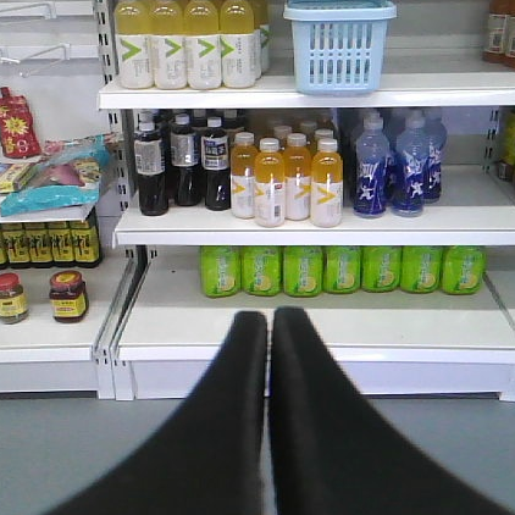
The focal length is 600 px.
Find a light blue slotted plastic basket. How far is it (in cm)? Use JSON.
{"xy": [339, 36], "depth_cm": 106.9}
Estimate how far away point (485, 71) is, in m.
1.277
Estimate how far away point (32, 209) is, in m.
1.231
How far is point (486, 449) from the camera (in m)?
1.250
